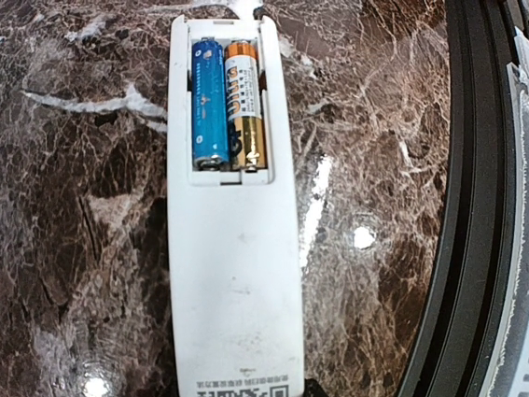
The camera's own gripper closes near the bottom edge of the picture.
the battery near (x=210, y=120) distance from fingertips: 84 millimetres
